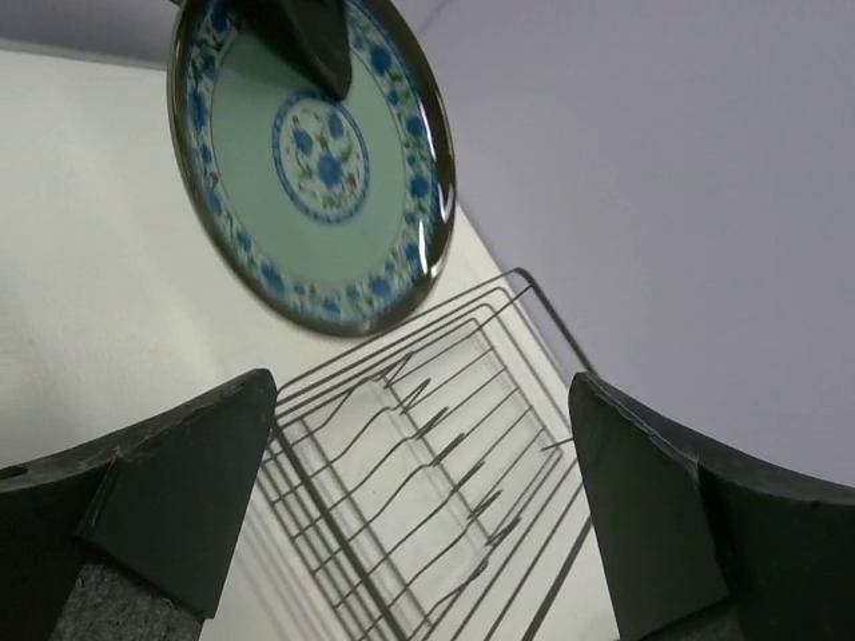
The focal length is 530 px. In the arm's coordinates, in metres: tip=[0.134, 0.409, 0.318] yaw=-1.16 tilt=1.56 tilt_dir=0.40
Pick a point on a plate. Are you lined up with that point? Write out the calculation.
Plate: pixel (314, 160)
Spot straight below the gripper: (147, 581)
Error right in the image: about -0.037 m, ignoring height (the point only appears right of the landing spot because of the viewpoint)
Error up in the image: about 0.108 m
Image right, in the arm's axes = (cos(yaw), sin(yaw)) = (cos(-1.16), sin(-1.16)) = (0.399, -0.917)
Image up, in the arm's axes = (-sin(yaw), cos(yaw)) = (0.917, 0.399)
Move = error right * image right + error up * image up = -0.037 * (0.399, -0.917) + 0.108 * (0.917, 0.399) = (0.084, 0.077) m
Target = tip + move = (0.134, 0.409) + (0.084, 0.077) = (0.218, 0.486) m
Distance to move = sqrt(0.084^2 + 0.077^2) = 0.114 m
Lined up (within 0.02 m)? 0.114 >= 0.02, so no
